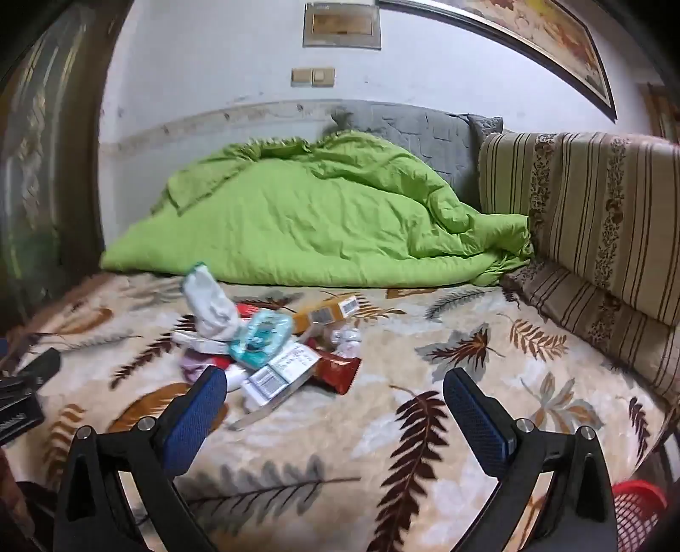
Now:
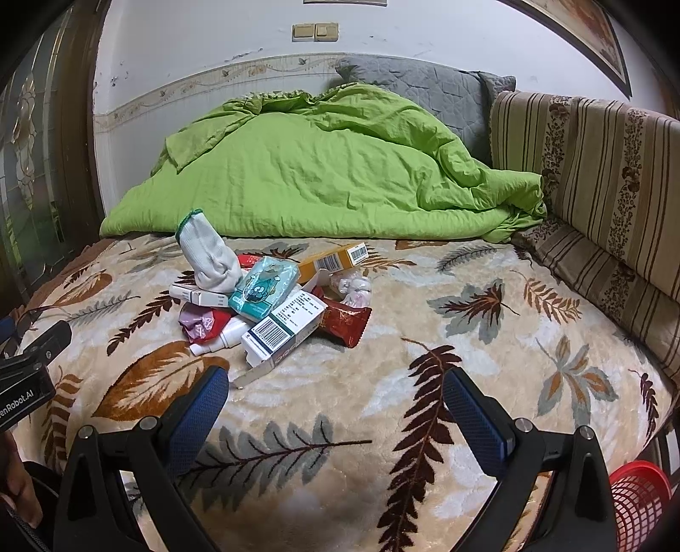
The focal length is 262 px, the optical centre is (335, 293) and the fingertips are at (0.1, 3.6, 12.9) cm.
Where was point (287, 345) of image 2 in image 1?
[283, 392]
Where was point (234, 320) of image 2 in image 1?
[233, 367]
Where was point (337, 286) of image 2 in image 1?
[329, 337]
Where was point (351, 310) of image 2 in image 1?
[342, 360]
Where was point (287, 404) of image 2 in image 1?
[283, 445]
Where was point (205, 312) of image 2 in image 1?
[206, 358]
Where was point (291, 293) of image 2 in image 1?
[286, 345]
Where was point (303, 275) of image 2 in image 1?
[298, 327]
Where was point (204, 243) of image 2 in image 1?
[206, 295]
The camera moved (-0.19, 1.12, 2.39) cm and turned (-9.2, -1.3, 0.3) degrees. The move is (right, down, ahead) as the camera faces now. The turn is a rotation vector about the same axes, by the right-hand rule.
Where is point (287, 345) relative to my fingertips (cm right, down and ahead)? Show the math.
Same point in image 1: (283, 392)
Lens distortion: small
Without the rotation = (283, 392) rotated by (9.2, 1.3, -0.3) degrees = (292, 346)
Shift in x = 292 − 287 = 5 px, too small to triangulate
Depth ≈ 22.6 cm
Right of the camera ≈ -4.3 cm
Down from the camera ≈ 4.6 cm
Offset = (right, down, depth) − fingertips = (-4.3, 4.6, 22.6) − (0.1, 3.6, 12.9) = (-4.4, 1.0, 9.7) cm
Between the fingers? no
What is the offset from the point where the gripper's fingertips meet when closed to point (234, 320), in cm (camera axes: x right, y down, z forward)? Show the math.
Same point in image 1: (233, 367)
Lens distortion: small
Without the rotation = (233, 367) rotated by (9.2, 1.3, -0.3) degrees = (243, 323)
Shift in x = 243 − 234 = 9 px, too small to triangulate
Depth ≈ 27.2 cm
Right of the camera ≈ -11.1 cm
Down from the camera ≈ 3.0 cm
Offset = (right, down, depth) − fingertips = (-11.1, 3.0, 27.2) − (0.1, 3.6, 12.9) = (-11.2, -0.6, 14.3) cm
Between the fingers? no
